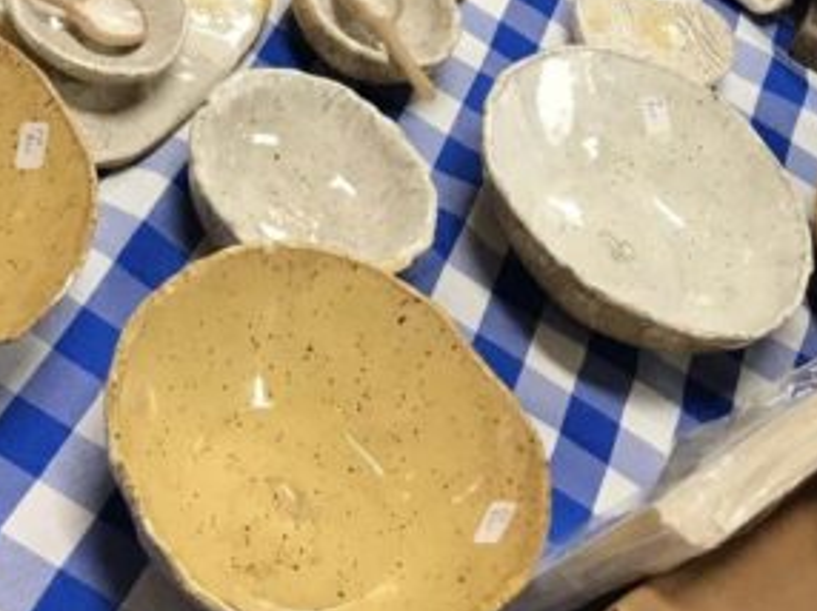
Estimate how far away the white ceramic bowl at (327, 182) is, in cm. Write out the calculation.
Edge pixels: (186, 173), (432, 174)
True span ~ 19.9 cm
Apparent span = sqrt((432 - 186)**2 + (174 - 173)**2) = 246 px
Focal length ~ 1400 px
Distance = focal length * true span / apparent span = 1400 * 19.9 / 246 = 113.3 cm
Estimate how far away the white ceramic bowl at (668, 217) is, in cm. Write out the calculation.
Edge pixels: (486, 194), (802, 197)
True span ~ 28.0 cm
Apparent span = sqrt((802 - 486)**2 + (197 - 194)**2) = 316 px
Distance = focal length * true span / apparent span = 1400 * 28.0 / 316 = 124.1 cm
